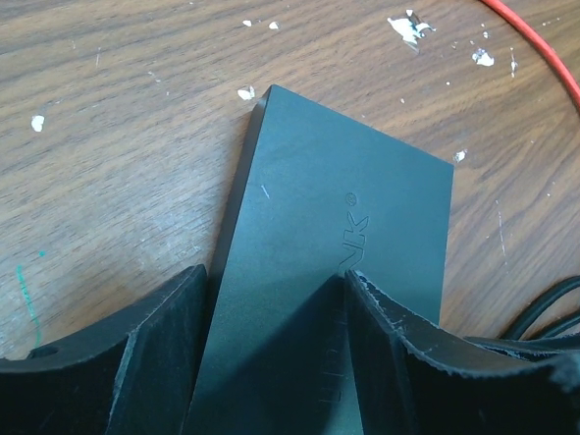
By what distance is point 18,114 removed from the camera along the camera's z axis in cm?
13.9

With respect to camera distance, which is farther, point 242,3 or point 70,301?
point 242,3

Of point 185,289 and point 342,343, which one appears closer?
point 185,289

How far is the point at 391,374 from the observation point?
8.1cm

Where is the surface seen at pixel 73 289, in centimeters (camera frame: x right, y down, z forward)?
(-7.7, 2.6, 13.7)

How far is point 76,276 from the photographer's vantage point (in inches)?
5.42

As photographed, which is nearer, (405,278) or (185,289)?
(185,289)

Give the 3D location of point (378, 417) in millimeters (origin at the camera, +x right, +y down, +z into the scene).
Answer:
(21, 49, 92)

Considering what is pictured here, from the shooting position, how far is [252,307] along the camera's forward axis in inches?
5.24

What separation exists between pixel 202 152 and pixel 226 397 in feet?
0.32

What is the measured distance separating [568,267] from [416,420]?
24.6 centimetres

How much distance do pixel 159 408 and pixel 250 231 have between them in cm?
6.3

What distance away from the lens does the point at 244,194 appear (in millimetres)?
140

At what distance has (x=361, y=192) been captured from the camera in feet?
0.53

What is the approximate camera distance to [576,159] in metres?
0.27

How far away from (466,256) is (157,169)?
0.17m

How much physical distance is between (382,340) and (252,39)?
0.15 metres

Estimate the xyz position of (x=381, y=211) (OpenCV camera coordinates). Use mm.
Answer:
(39, -3, 163)

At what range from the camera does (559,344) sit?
17.8 cm

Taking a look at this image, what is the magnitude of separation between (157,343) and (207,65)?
126 mm

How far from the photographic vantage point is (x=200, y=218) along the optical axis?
0.521ft

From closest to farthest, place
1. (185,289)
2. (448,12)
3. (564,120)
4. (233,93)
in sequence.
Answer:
(185,289) < (233,93) < (448,12) < (564,120)

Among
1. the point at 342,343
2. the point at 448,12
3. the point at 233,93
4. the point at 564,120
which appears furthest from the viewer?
the point at 564,120
